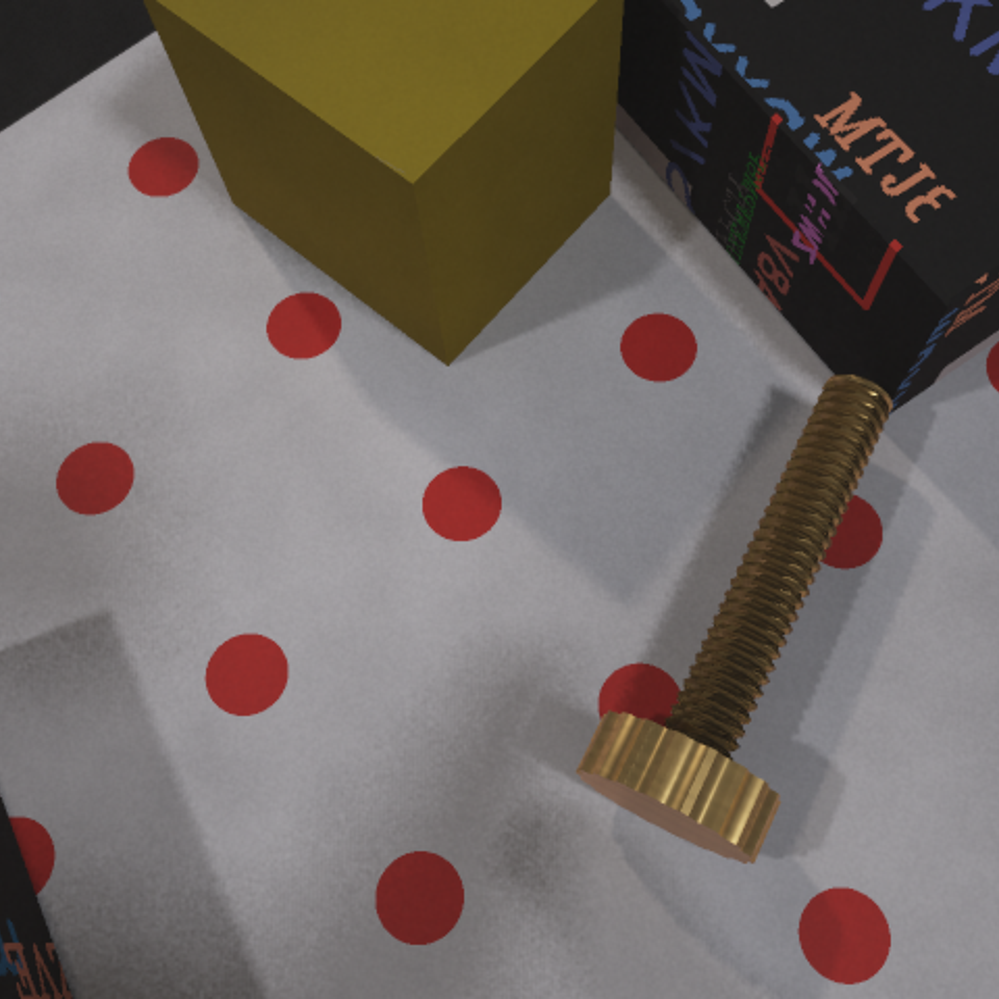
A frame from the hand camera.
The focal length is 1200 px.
Can you confirm the box at (914,157) lies to the right of the end effector?
Answer: yep
How far is the bolt from where the fingertips are?
Answer: 106 millimeters
Are the gripper and the point at (419,186) aligned to within 20 millimeters?
Answer: nope
